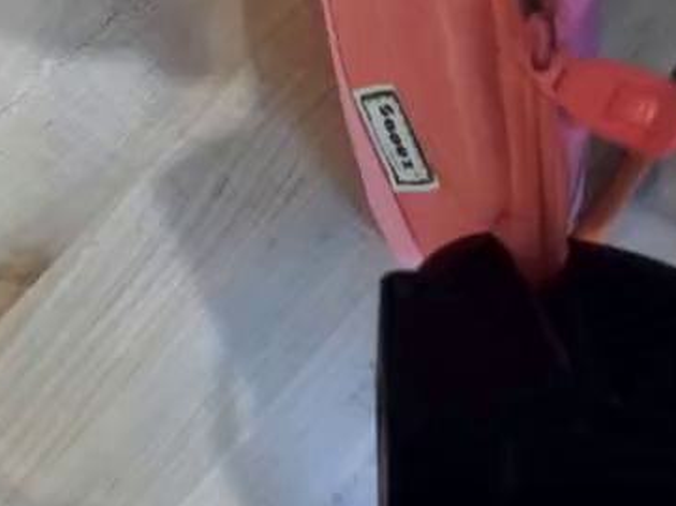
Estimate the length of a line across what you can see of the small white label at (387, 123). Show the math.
Real size ≈ 3.2 cm
Endpoints: (371, 87), (417, 189)
Apparent size = √((417 − 371)² + (189 − 87)²) = 112 px
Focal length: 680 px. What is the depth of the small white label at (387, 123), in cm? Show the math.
Depth = focal length × real size ÷ apparent size = 680 × 3.2 ÷ 112 = 19.4 cm
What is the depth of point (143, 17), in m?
0.23
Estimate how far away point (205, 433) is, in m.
0.25
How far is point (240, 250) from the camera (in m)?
0.24
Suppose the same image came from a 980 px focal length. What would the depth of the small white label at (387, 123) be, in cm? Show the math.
Depth = focal length × real size ÷ apparent size = 980 × 3.2 ÷ 112 = 28.0 cm
